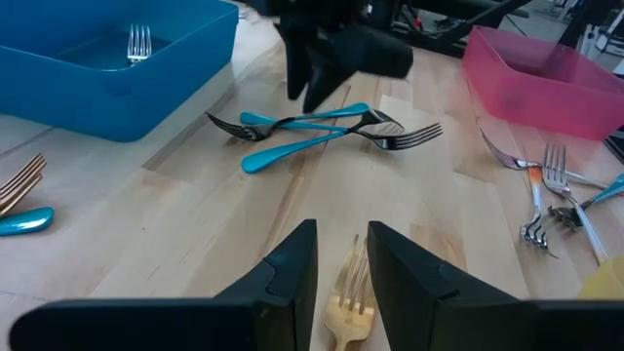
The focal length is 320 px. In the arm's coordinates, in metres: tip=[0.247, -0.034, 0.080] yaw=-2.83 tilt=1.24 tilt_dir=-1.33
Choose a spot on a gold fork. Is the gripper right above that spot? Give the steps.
Gold fork: at (348, 292)
Going straight down, the gripper lands at: (299, 348)
Error right in the image ≈ 0.029 m
Error up in the image ≈ 0.036 m
Image right, in the arm's axes = (cos(yaw), sin(yaw)) = (cos(-2.83), sin(-2.83)) = (-0.952, -0.307)
Image up, in the arm's axes = (-sin(yaw), cos(yaw)) = (0.307, -0.952)
Move = error right × image right + error up × image up = 0.029 × (-0.952, -0.307) + 0.036 × (0.307, -0.952) = (-0.017, -0.043) m
Goal = tip + move = (0.247, -0.034) + (-0.017, -0.043) = (0.230, -0.077) m
Length of the move = √((-0.017)² + (-0.043)²) = 0.046 m
Lined up (within 0.02 m)? 0.046 ≥ 0.02, so no
